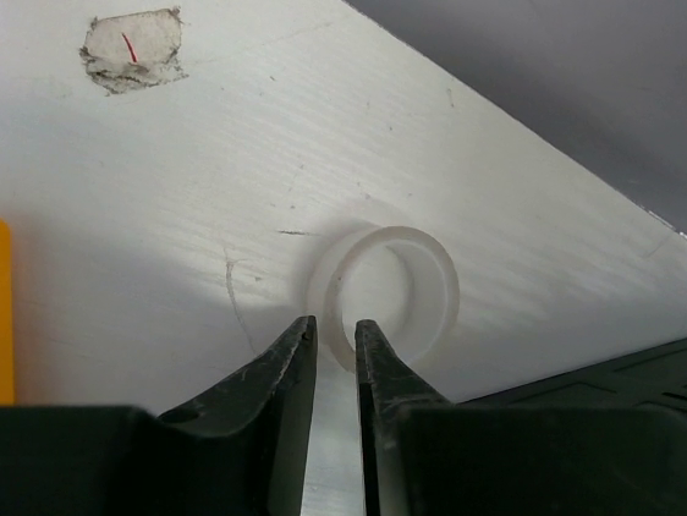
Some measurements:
less depth (the spot at (369, 292) vs the spot at (236, 418))	the spot at (236, 418)
less depth (the spot at (560, 252) vs the spot at (89, 246))	the spot at (89, 246)
less depth (the spot at (314, 208) vs the spot at (4, 383))	the spot at (4, 383)
est. distance the spot at (4, 383) to the spot at (369, 292)	4 inches
the spot at (560, 252) to the spot at (29, 488) dist	8 inches
